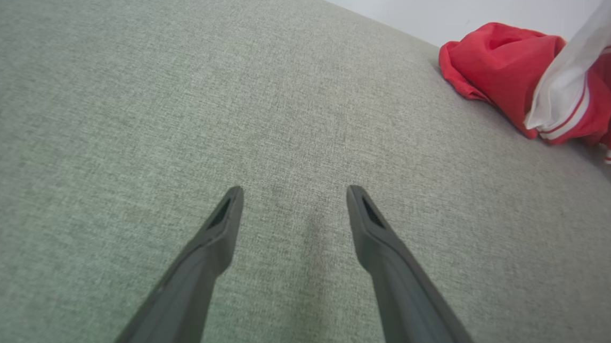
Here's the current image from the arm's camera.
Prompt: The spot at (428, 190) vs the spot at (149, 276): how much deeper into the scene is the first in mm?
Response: Roughly 64 millimeters farther from the camera.

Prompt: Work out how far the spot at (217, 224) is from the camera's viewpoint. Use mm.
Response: Roughly 84 millimeters from the viewpoint.

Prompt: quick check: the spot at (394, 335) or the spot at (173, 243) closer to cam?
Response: Closer: the spot at (394, 335)

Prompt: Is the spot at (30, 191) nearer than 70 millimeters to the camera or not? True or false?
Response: False.

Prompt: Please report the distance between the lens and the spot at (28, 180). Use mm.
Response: That's 97 millimeters.

